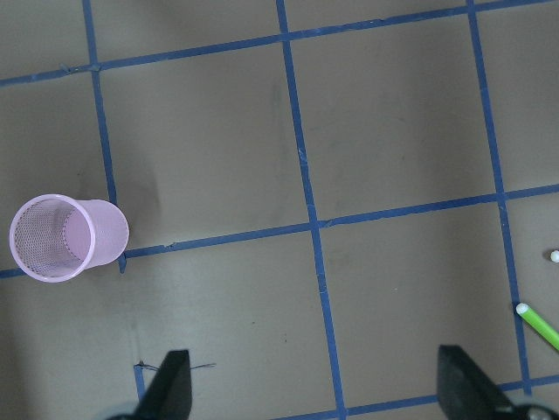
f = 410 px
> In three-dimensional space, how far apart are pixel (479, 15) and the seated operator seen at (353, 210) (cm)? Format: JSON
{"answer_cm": null}
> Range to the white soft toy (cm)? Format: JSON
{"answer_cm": null}
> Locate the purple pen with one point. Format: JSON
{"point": null}
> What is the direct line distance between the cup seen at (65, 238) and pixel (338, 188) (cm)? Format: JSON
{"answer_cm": 34.8}
